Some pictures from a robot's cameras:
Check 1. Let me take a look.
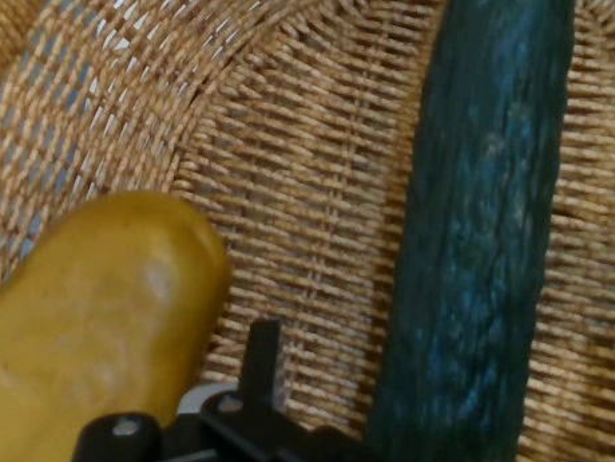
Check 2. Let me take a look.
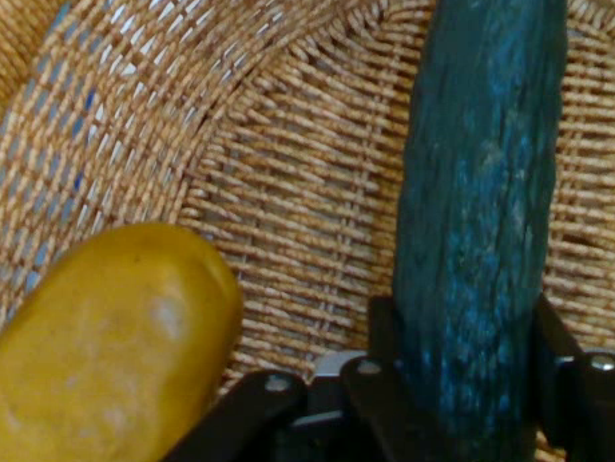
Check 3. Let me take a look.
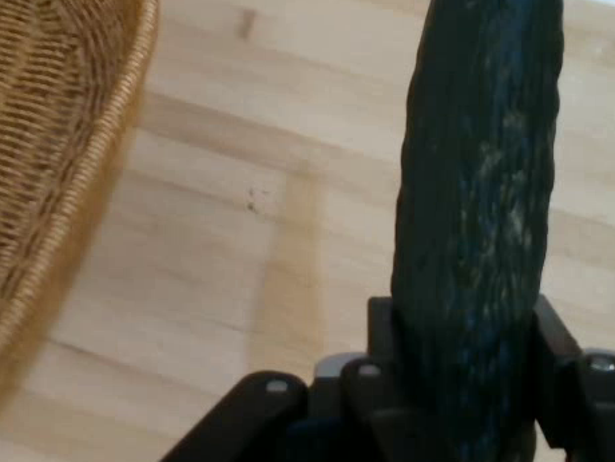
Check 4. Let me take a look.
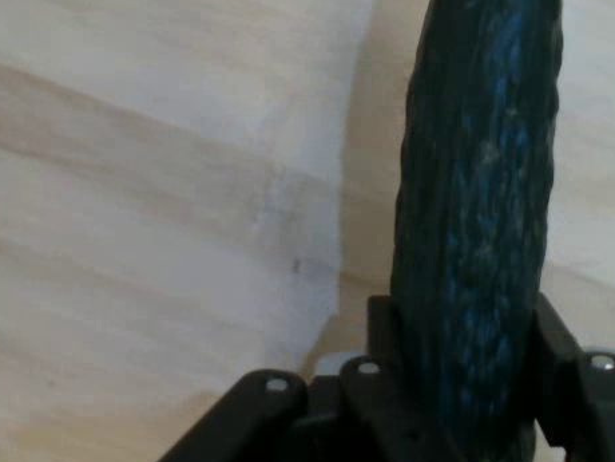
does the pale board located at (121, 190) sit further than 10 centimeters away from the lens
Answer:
Yes.
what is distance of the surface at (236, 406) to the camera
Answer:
12.9 centimeters.
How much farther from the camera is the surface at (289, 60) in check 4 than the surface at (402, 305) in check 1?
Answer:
5.8 centimeters.
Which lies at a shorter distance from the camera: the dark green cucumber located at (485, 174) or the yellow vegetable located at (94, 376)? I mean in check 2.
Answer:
The dark green cucumber.
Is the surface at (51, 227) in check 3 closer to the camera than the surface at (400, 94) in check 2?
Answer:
No.
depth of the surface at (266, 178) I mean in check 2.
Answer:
25.2 centimeters.
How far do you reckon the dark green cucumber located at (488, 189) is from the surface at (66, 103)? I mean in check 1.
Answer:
13.0 centimeters.
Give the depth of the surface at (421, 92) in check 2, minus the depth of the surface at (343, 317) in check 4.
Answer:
-7.3 centimeters.
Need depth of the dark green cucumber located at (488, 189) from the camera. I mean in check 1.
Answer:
18.9 centimeters.
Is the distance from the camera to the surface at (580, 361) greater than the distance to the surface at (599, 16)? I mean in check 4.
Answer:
No.
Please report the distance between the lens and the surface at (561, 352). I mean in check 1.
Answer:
22.5 centimeters.
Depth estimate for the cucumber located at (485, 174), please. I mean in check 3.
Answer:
15.4 centimeters.
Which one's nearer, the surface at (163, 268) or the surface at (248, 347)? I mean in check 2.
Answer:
The surface at (163, 268).
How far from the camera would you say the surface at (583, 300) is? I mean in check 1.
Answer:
22.8 centimeters.
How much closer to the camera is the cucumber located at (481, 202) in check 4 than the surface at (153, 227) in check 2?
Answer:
6.0 centimeters.
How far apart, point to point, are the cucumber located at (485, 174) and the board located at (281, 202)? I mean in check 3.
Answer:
27.6 centimeters.
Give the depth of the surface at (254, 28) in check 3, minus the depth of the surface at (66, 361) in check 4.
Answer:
23.8 centimeters.
